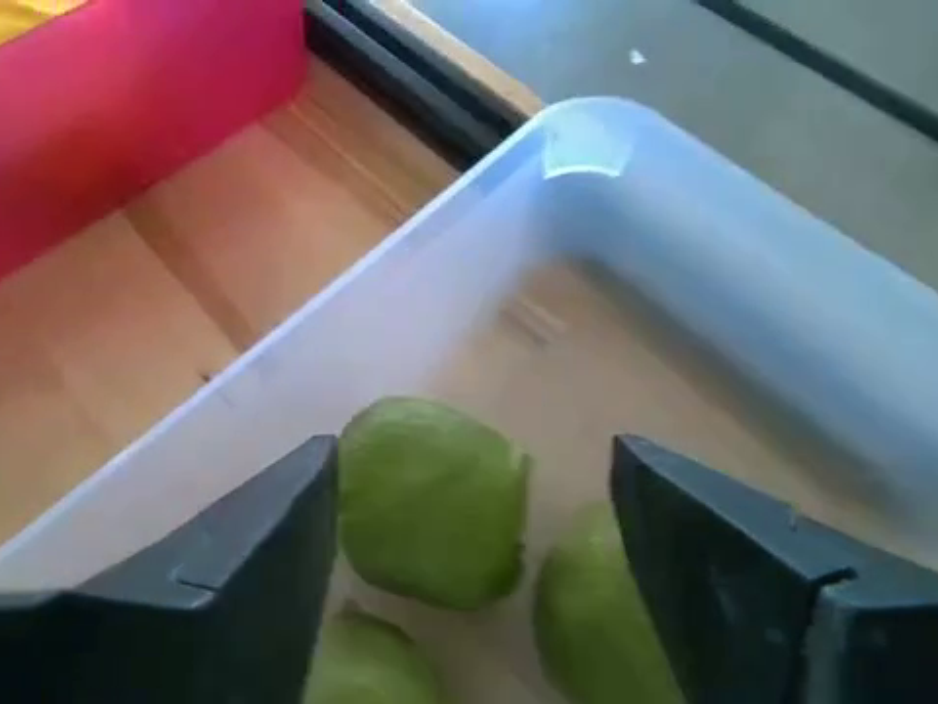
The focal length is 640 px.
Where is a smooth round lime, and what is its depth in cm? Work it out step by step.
Location: (430, 468)
Opposite edges: (424, 600), (439, 403)
Span in pixels = √((439 - 424)² + (600 - 403)²) = 198 px
Real span ≈ 4.1 cm
Distance from the camera = focal length · real span / span in pixels = 640 · 4.1 / 198 = 13.3 cm
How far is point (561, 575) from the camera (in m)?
0.126
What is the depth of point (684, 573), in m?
0.082
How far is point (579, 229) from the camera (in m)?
0.169
